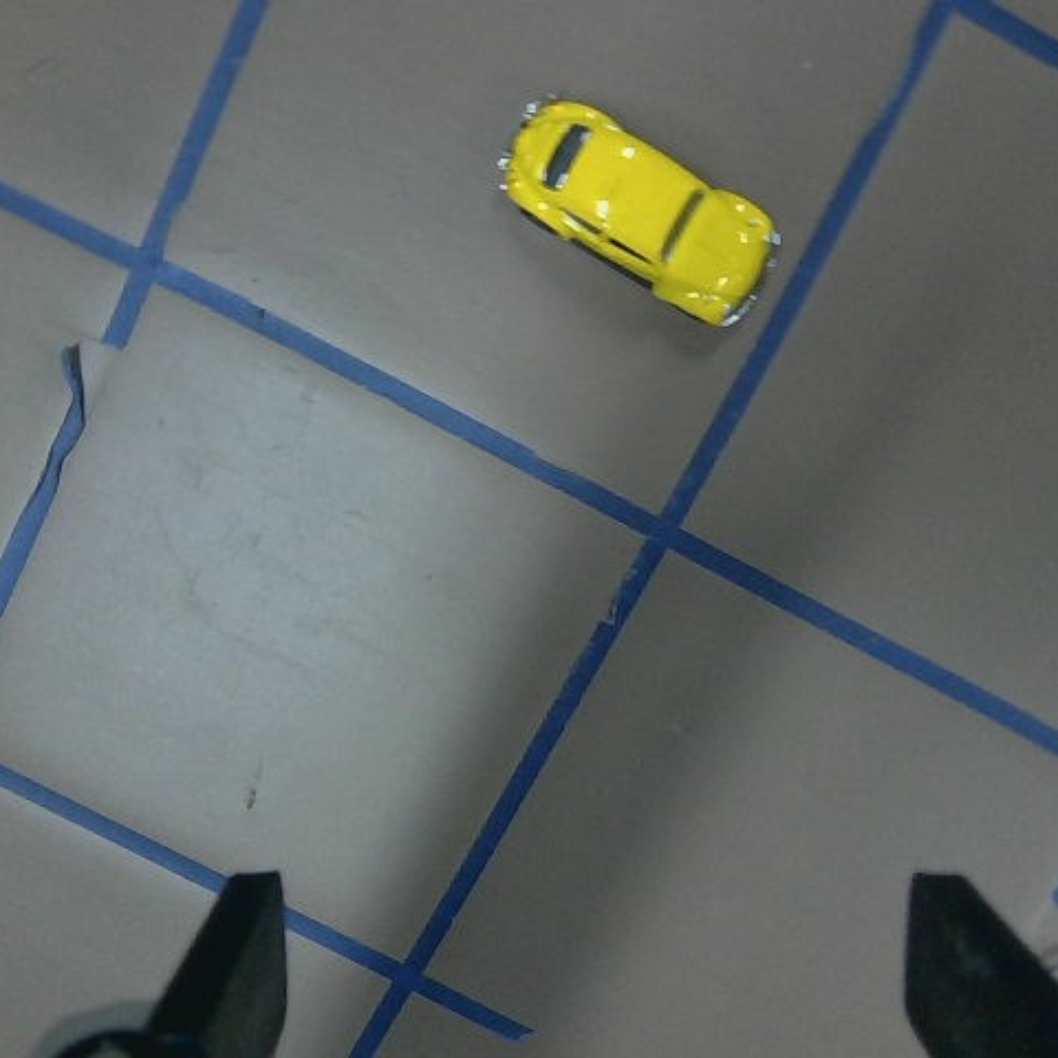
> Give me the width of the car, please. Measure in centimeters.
approximately 4.2 cm
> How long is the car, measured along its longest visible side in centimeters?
approximately 10.9 cm
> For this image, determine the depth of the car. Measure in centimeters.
approximately 37.7 cm
